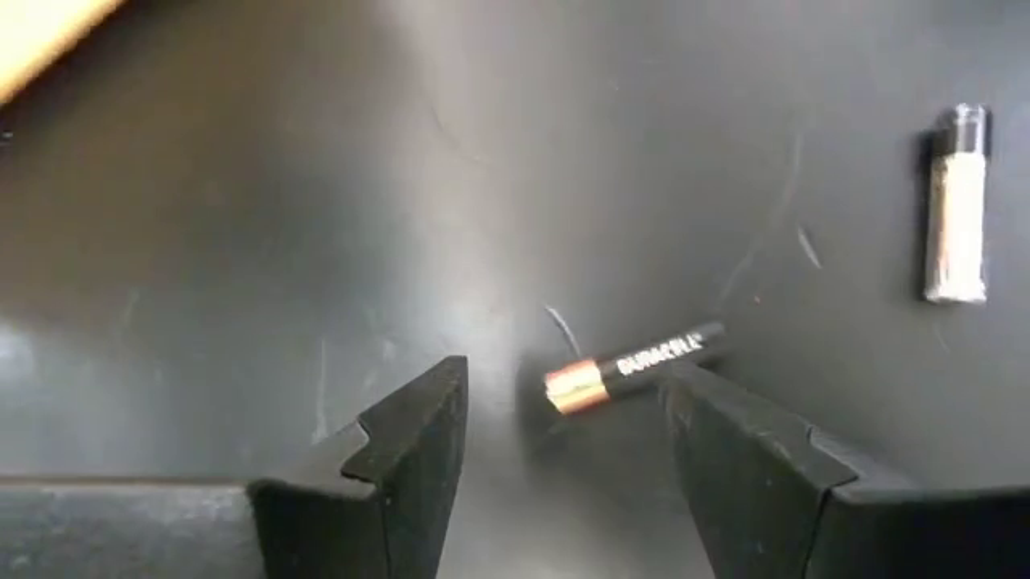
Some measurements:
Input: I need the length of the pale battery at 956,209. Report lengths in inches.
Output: 2.0
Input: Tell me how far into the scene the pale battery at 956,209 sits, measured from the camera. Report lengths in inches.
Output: 5.0
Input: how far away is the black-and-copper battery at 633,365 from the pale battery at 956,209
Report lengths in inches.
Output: 3.5
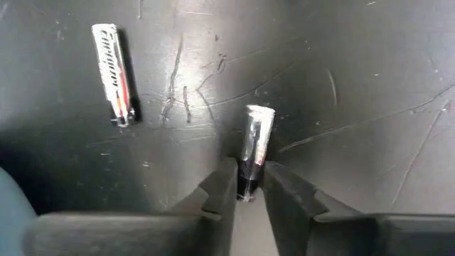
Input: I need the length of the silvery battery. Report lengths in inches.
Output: 1.6
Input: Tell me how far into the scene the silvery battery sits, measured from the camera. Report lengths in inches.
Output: 3.7
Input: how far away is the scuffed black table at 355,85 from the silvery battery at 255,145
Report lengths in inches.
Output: 1.8
